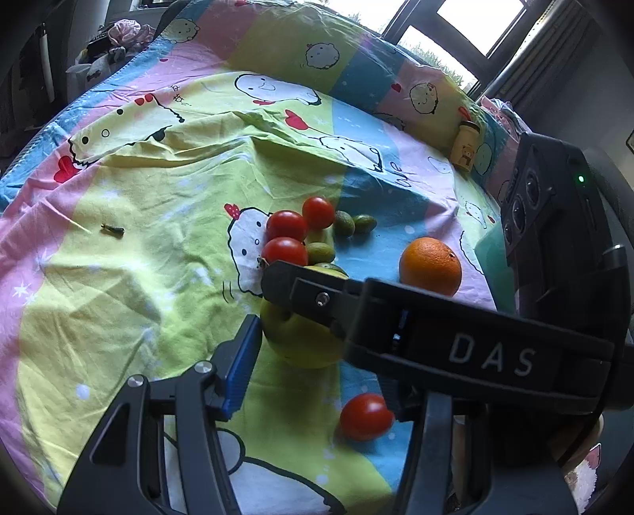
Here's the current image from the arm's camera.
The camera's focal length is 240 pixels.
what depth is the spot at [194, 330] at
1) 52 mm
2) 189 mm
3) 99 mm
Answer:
3
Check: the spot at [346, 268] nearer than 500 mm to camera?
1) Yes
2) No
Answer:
1
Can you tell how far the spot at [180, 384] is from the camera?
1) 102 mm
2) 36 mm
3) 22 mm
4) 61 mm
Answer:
4
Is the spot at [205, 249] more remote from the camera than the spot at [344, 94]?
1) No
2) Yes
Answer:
1
